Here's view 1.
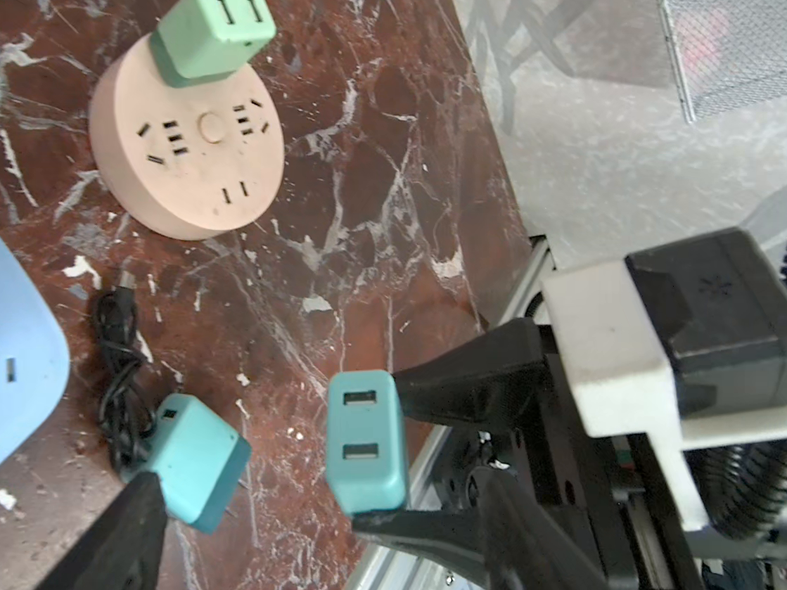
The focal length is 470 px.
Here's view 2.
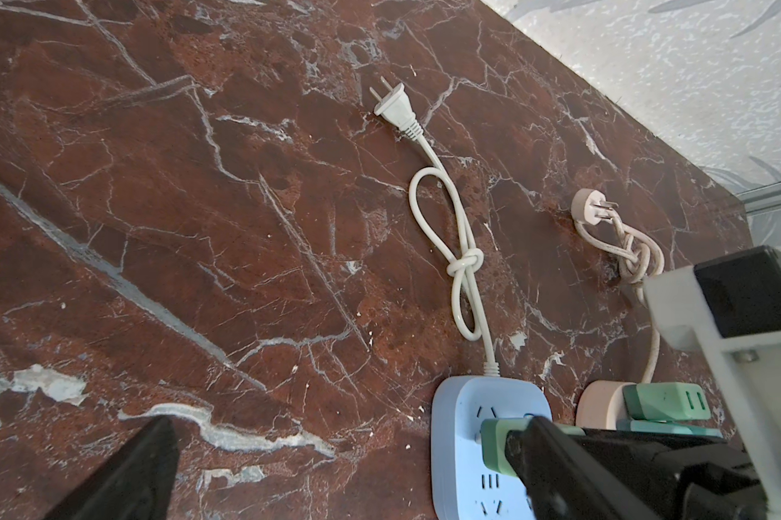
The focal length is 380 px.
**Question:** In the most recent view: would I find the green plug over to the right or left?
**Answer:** right

